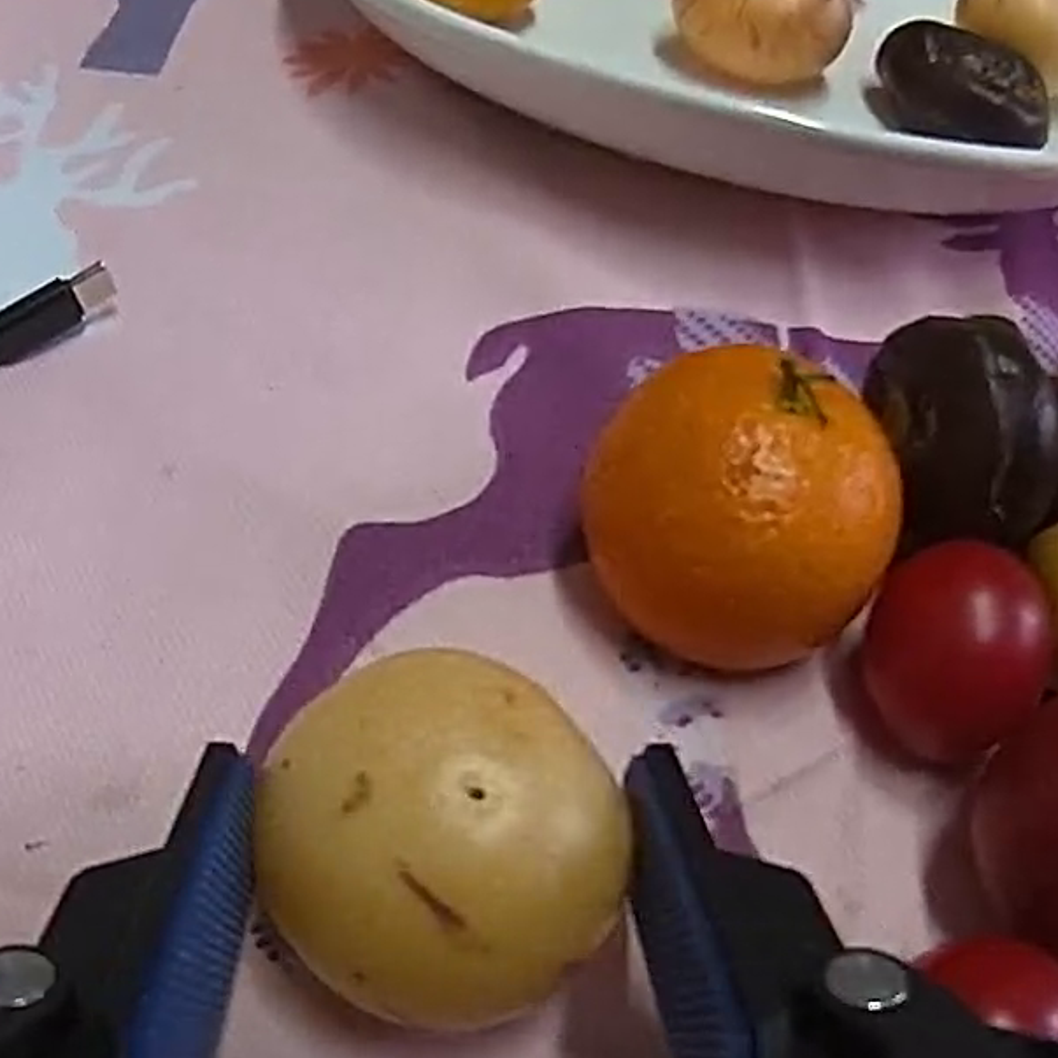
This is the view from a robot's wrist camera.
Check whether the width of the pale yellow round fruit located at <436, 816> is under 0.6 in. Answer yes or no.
no
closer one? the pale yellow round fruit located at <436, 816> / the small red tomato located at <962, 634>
the pale yellow round fruit
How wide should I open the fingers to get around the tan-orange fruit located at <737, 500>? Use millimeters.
about 42 mm
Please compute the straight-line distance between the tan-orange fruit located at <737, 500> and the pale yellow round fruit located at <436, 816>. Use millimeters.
about 57 mm
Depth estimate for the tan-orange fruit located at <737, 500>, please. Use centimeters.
about 13.2 cm
